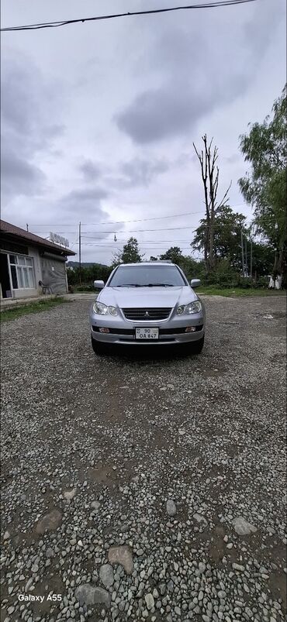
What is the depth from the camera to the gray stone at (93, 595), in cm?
108.3
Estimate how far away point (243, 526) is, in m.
1.352
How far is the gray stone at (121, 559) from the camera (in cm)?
121.8
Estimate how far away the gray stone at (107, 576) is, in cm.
114.7
